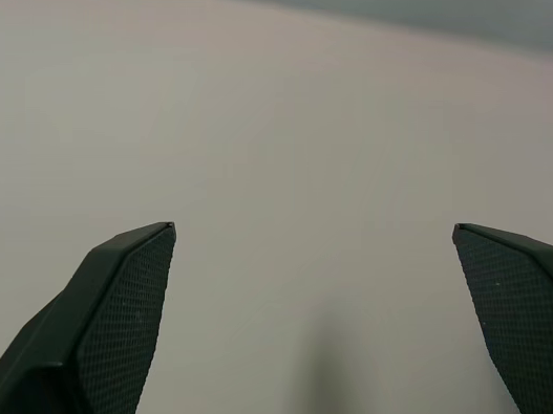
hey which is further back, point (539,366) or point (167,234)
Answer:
point (167,234)
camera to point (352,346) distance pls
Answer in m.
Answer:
0.164
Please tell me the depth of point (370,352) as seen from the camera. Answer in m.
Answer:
0.162
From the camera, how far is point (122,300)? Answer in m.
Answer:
0.069
